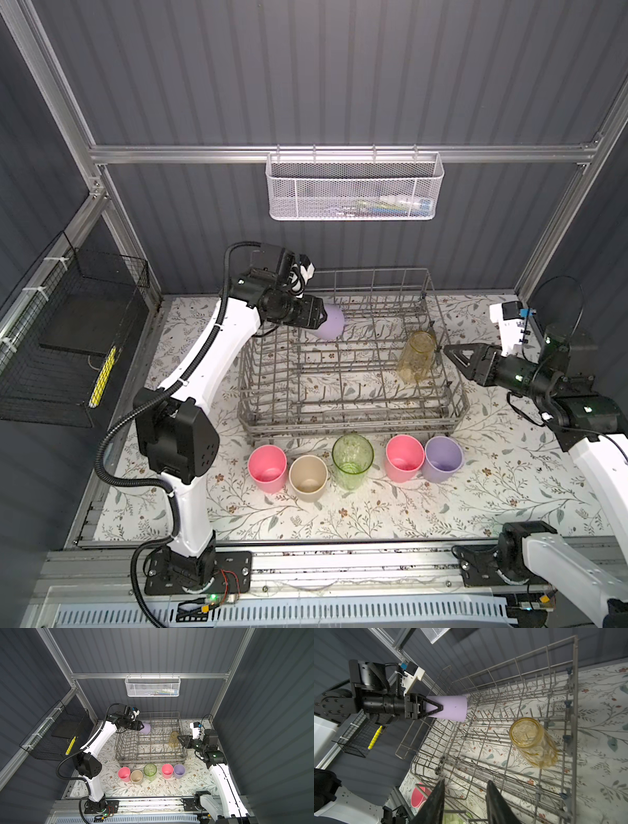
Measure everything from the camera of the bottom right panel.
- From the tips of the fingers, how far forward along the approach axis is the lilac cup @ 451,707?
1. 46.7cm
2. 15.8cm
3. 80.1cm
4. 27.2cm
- 4. 27.2cm
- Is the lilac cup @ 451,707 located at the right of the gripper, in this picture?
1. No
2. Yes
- 1. No
